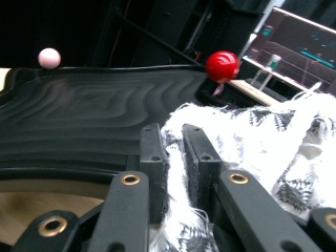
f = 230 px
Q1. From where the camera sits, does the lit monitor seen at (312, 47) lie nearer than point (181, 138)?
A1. no

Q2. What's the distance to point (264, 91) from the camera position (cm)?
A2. 131.0 cm

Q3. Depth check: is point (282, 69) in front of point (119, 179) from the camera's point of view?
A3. no

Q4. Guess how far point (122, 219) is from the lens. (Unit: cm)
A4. 5.4 cm

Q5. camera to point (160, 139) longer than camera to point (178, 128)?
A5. no

